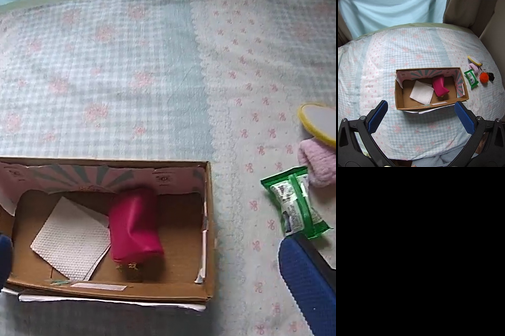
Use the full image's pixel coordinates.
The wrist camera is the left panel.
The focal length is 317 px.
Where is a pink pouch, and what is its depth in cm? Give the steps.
Location: (136, 223)
Edge pixels: (129, 188), (138, 266)
Size in pixels = √((138 - 129)² + (266 - 188)²) = 79 px
Physical size ≈ 10.7 cm
Depth = focal length × physical size / size in pixels = 317 × 10.7 / 79 = 42.9 cm
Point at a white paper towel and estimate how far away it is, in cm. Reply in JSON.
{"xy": [73, 239], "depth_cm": 45.3}
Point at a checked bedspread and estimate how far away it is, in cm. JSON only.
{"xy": [118, 81], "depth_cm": 58.7}
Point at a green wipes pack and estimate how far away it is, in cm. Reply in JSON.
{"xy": [295, 203], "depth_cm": 39.7}
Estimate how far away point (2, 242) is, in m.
0.10
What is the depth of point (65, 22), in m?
0.70
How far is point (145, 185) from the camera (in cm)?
43.9
